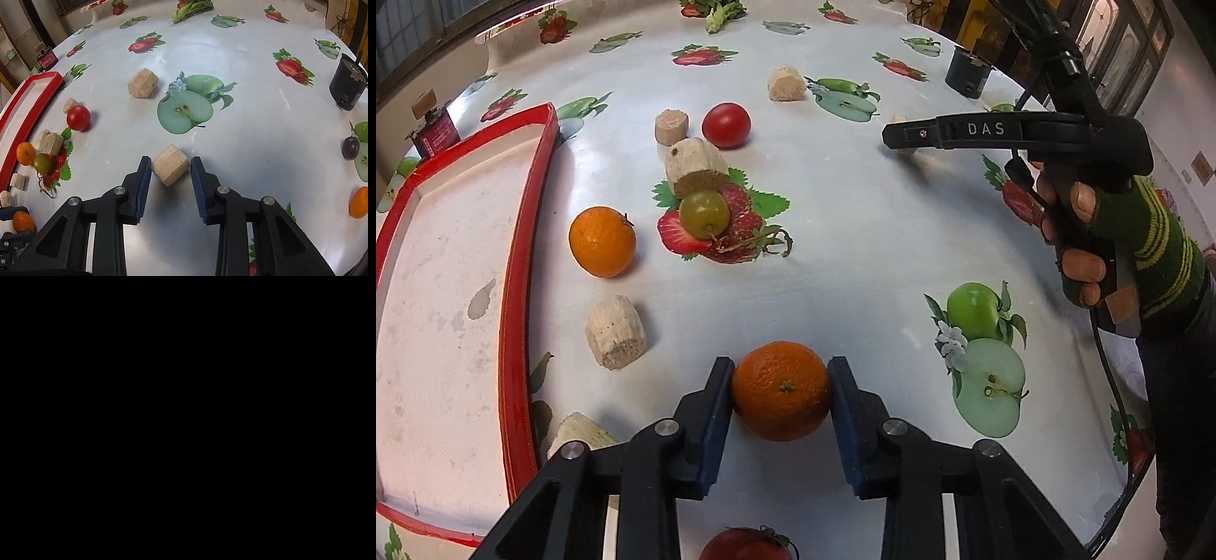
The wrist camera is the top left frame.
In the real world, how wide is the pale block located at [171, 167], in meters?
Just about 0.027 meters.
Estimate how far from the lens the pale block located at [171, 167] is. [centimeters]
Roughly 11.4 centimeters.
